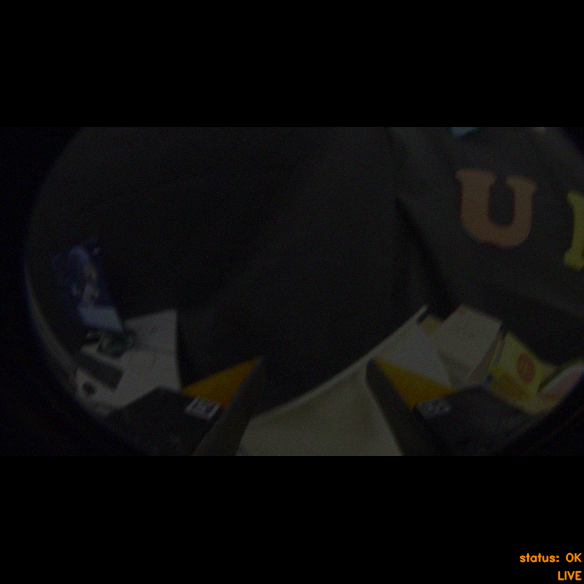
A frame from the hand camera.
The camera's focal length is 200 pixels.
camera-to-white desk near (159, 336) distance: 24.5 inches
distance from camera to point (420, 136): 18.0 inches
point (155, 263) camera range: 23.7 inches
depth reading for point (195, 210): 21.6 inches
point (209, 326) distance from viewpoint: 30.2 inches
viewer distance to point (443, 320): 27.5 inches
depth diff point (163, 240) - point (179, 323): -6.6 inches
